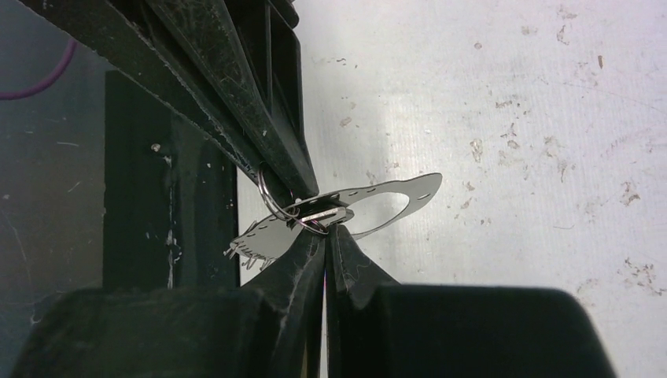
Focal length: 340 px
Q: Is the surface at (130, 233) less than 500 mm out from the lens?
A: Yes.
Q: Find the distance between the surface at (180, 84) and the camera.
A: Estimated at 112 mm.
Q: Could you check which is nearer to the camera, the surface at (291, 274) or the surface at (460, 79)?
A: The surface at (291, 274) is nearer.
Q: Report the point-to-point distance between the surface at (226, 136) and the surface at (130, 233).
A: It comes to 273 mm.
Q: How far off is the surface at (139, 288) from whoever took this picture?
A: 325 mm or so.
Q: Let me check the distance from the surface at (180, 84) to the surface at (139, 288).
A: It comes to 283 mm.
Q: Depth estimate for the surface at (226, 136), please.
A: It's roughly 120 mm from the lens.
